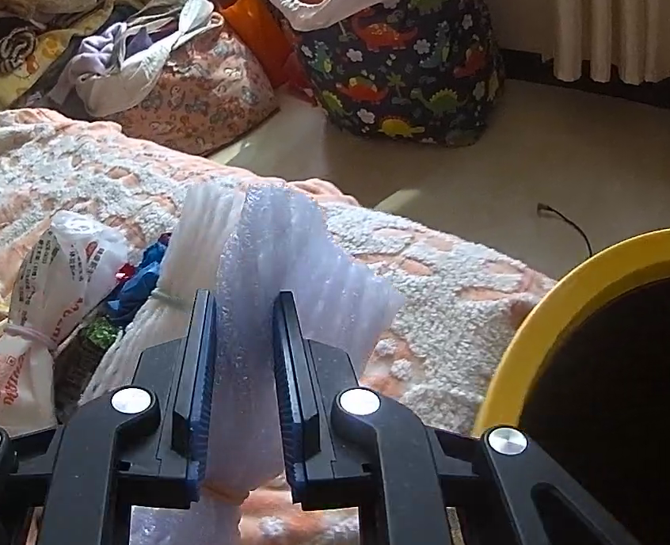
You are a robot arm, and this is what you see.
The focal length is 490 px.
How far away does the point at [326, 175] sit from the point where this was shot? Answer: Around 120.9 cm.
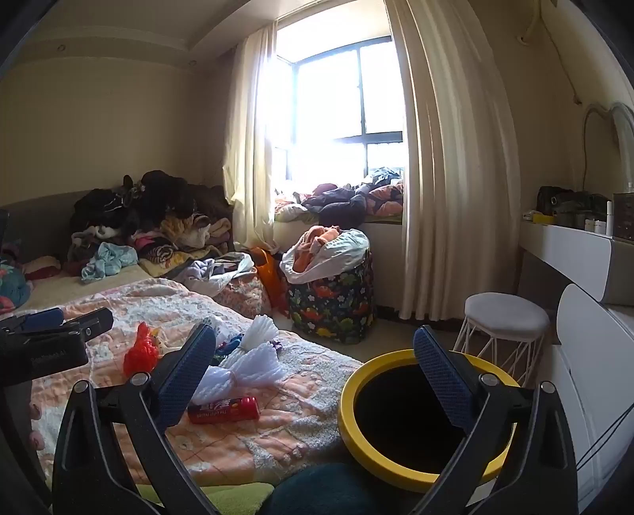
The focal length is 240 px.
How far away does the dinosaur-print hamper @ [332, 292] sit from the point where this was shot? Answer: Around 122.5 cm.
